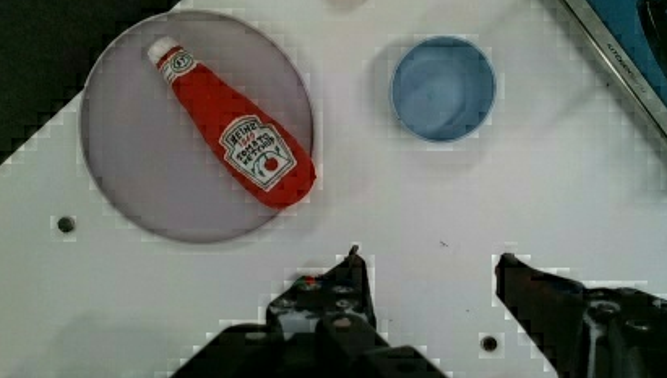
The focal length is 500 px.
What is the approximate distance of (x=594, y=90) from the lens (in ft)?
1.840

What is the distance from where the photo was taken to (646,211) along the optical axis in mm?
555

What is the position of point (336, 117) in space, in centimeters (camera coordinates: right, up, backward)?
(0.4, 8.0, -55.6)

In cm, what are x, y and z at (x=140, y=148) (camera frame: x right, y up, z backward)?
(-21.1, 4.4, -55.1)

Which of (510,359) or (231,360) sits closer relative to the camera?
(231,360)

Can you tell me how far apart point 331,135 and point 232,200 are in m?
0.131

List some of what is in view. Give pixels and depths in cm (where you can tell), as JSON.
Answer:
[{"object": "ketchup", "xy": [229, 125]}, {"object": "plate", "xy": [132, 174], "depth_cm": 55.1}, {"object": "blue bowl", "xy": [443, 88], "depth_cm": 55.1}]

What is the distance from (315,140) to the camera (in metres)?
0.554

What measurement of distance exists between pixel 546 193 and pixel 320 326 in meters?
0.509

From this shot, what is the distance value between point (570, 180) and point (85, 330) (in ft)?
1.846

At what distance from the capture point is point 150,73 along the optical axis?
55.2 cm

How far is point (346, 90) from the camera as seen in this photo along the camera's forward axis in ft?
1.826

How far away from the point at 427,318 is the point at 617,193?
25.2 centimetres

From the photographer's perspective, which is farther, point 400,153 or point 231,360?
point 400,153

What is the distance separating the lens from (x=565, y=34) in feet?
1.849

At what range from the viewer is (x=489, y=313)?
553 millimetres

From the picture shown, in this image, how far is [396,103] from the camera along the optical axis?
21.74 inches
